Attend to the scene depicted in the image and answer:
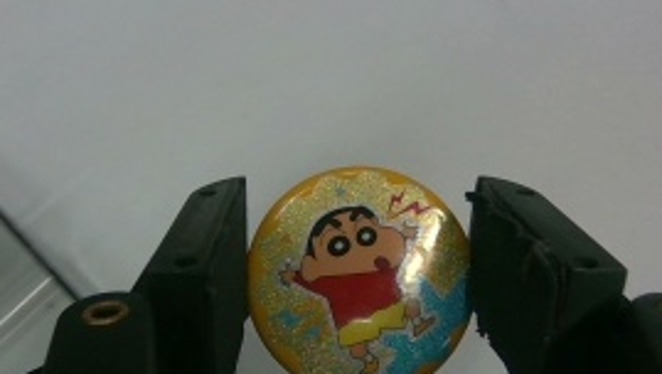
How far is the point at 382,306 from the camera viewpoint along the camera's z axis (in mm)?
87

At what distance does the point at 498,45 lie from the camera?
24.0cm

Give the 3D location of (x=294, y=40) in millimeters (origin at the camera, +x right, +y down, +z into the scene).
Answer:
(-17, -67, 246)

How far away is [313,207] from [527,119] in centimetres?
15.5

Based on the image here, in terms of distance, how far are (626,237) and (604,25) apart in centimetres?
10.1

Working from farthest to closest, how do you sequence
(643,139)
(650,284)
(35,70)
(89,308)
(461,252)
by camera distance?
(35,70)
(643,139)
(650,284)
(461,252)
(89,308)

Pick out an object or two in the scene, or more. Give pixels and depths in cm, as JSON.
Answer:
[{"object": "round yellow glitter badge", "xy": [360, 281], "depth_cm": 8.9}]

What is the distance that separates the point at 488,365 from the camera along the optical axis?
17.7cm

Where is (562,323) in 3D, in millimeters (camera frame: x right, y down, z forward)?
(29, 17, 69)

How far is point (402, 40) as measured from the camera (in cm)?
24.3

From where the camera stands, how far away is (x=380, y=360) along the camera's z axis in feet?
0.280

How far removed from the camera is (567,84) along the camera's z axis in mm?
228

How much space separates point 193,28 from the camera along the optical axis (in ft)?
0.828

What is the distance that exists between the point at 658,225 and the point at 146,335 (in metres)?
0.196

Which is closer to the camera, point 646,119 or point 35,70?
point 646,119

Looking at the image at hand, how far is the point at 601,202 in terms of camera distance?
0.203m

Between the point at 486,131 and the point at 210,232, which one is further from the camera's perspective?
the point at 486,131

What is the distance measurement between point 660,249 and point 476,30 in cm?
11.8
